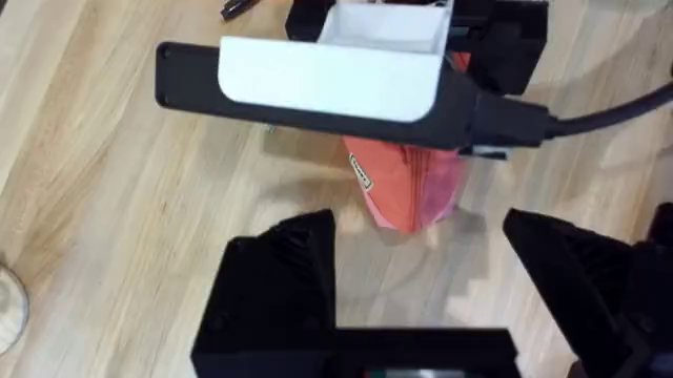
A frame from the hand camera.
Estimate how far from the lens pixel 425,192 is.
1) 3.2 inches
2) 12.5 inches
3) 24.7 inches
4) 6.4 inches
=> 2
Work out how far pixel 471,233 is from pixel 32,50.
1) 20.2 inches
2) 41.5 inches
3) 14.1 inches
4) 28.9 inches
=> 1
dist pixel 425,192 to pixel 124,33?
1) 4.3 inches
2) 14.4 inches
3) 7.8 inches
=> 2
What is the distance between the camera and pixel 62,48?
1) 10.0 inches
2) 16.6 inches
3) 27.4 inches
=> 2
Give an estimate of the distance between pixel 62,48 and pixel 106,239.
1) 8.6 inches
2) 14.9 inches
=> 1
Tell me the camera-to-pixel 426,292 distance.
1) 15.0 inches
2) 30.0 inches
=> 1
